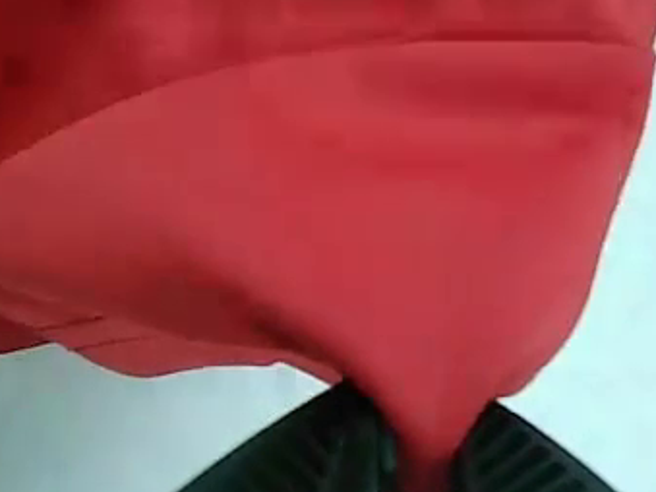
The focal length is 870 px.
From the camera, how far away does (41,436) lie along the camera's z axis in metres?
0.233

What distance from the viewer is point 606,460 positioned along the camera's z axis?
0.698ft

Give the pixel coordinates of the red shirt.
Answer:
(298, 136)

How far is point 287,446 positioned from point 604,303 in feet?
0.364

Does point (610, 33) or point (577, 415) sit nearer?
point (610, 33)

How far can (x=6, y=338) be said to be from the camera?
219 mm

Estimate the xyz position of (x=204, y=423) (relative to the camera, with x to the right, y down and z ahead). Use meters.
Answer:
(-0.031, 0.045, 0.225)

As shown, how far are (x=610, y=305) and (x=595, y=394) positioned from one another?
24 mm

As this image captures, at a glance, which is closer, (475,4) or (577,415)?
(475,4)

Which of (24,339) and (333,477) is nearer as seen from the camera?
(333,477)

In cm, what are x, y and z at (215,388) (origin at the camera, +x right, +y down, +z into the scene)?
(-2.8, 3.5, 22.2)

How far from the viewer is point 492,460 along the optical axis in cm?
11.4

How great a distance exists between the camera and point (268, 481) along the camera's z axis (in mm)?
109

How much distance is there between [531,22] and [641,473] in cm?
11.8

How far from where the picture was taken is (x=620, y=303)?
20.0 centimetres

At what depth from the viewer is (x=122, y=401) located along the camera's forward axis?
227mm

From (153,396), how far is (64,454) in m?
0.029

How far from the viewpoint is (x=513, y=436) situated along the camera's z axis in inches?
4.64
